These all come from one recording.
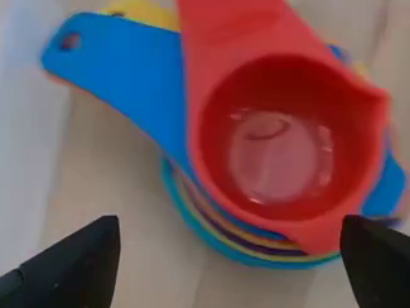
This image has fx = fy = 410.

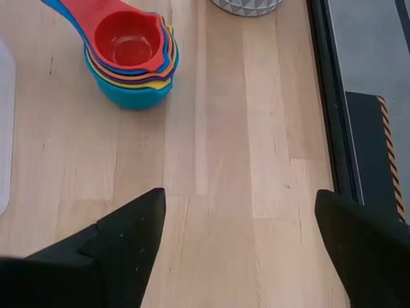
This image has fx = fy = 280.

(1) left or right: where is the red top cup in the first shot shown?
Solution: Right
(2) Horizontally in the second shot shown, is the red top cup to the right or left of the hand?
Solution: Left
